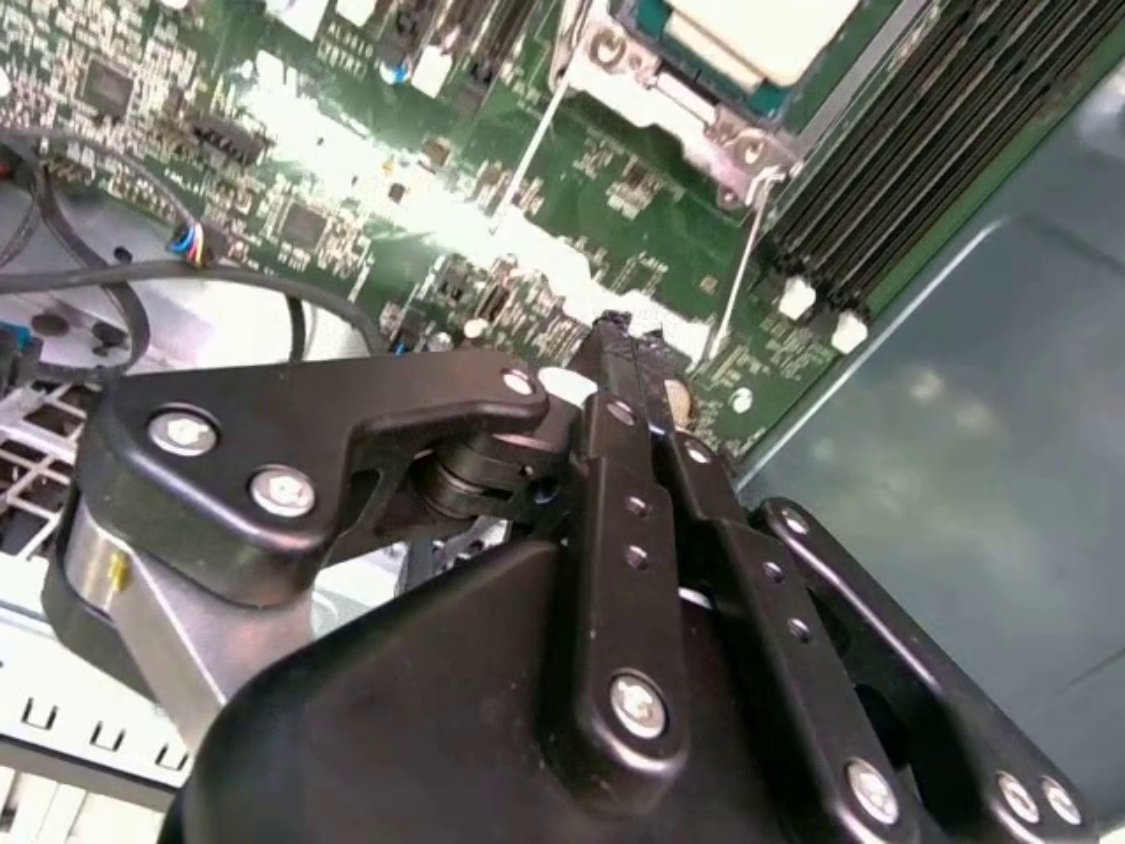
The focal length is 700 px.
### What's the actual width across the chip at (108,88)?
Around 1.2 cm across.

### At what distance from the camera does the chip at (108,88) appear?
The camera is 18.4 cm from the chip at (108,88).

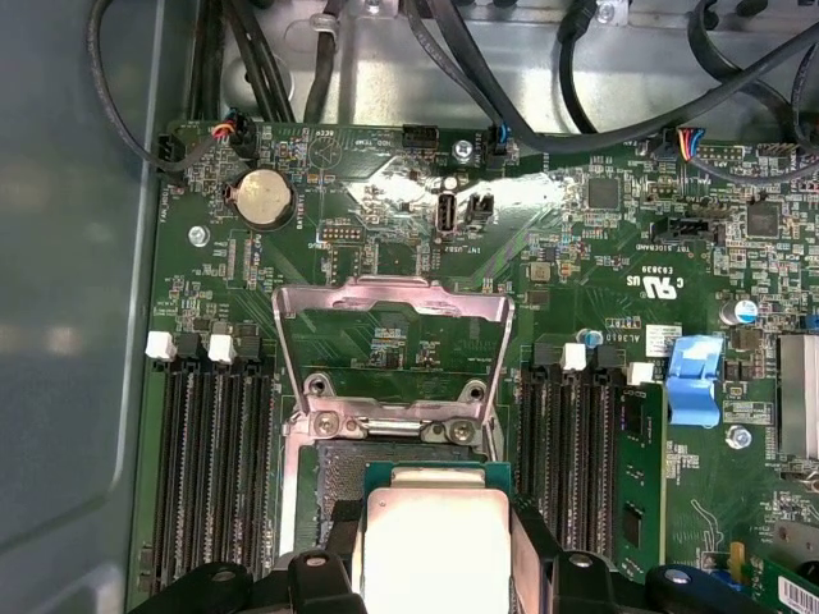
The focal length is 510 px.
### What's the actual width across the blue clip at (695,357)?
Around 1.7 cm across.

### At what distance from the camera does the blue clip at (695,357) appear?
The camera is 17.3 cm from the blue clip at (695,357).

